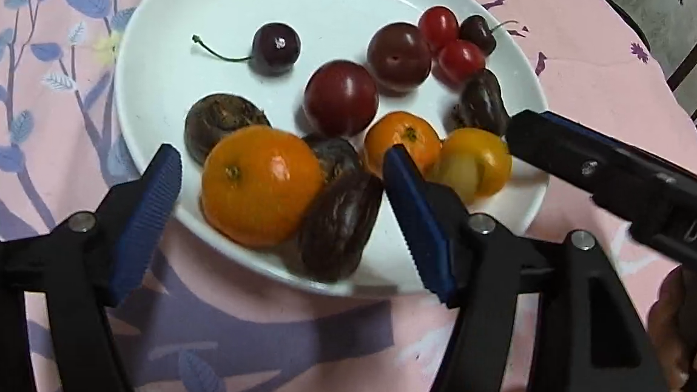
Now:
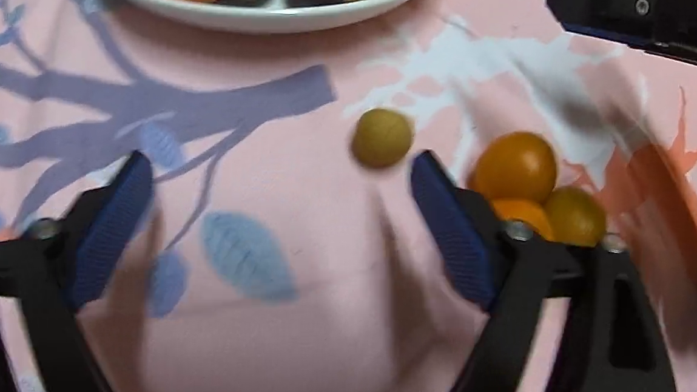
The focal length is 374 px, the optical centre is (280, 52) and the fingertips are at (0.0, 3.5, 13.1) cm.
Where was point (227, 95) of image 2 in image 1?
[278, 330]
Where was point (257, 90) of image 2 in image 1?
[313, 327]
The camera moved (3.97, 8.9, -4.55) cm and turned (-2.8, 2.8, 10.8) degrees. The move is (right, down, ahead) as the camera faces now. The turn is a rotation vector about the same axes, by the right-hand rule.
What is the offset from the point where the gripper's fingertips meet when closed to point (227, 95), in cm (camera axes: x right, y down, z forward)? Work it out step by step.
Match in image 1: (278, 330)
Lens distortion: too large to triangulate
Depth ≈ 17.6 cm
Right of the camera = (x - centre x) * depth / focal length = (227 - 280) * 17.6 / 374 = -2.5 cm
Down from the camera = (y - centre y) * depth / focal length = (95 - 52) * 17.6 / 374 = 2.0 cm
Offset = (right, down, depth) - fingertips = (-2.5, 2.0, 17.6) - (0.0, 3.5, 13.1) = (-2.5, -1.5, 4.5) cm
Would closing now pinch that exact spot? no
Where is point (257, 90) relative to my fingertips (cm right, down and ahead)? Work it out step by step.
Match in image 1: (313, 327)
Lens distortion: too large to triangulate
Depth ≈ 17.9 cm
Right of the camera = (x - centre x) * depth / focal length = (257 - 280) * 17.9 / 374 = -1.1 cm
Down from the camera = (y - centre y) * depth / focal length = (90 - 52) * 17.9 / 374 = 1.8 cm
Offset = (right, down, depth) - fingertips = (-1.1, 1.8, 17.9) - (0.0, 3.5, 13.1) = (-1.1, -1.7, 4.8) cm
Would closing now pinch that exact spot? no
